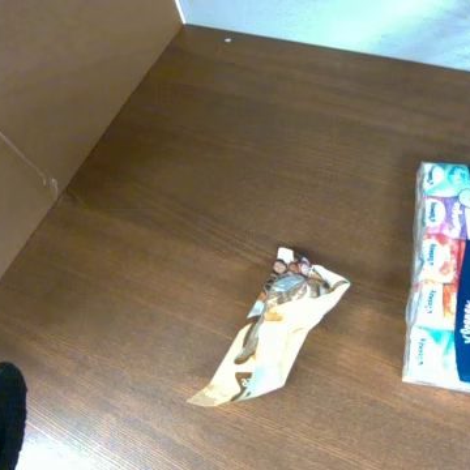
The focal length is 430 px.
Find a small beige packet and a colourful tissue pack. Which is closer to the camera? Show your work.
Small beige packet: at (304, 289), depth ≈ 48.1 cm
Colourful tissue pack: at (443, 350), depth ≈ 42.9 cm
Comparison: 42.9 < 48.1
Closer to the camera: colourful tissue pack
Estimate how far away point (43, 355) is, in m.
0.548
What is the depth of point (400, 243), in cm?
55.1
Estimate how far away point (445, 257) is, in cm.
47.1
